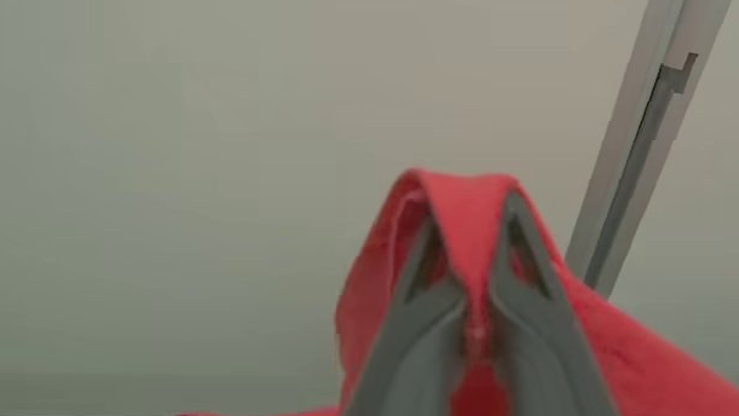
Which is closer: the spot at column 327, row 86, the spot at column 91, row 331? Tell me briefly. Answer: It's the spot at column 327, row 86.
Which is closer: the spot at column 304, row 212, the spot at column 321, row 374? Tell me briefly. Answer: It's the spot at column 304, row 212.
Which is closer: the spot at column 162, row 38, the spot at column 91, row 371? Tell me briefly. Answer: It's the spot at column 162, row 38.
